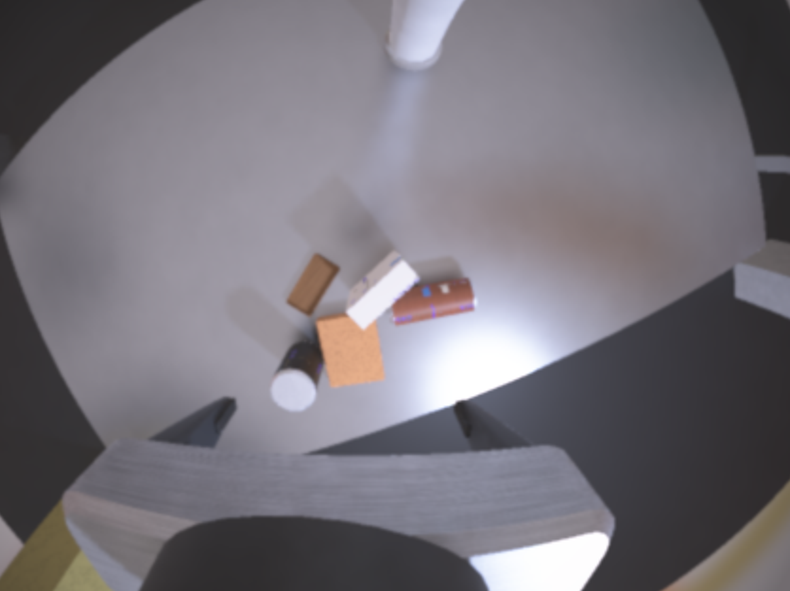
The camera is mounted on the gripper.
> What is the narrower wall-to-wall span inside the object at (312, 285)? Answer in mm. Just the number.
44
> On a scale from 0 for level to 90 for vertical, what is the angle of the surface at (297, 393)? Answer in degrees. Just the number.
0
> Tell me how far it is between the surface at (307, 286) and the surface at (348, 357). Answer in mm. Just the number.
132
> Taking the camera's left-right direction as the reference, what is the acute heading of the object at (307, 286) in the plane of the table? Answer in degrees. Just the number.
56
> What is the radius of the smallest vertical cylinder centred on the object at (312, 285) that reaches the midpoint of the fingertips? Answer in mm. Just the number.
78
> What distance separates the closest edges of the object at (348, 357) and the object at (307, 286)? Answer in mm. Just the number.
10
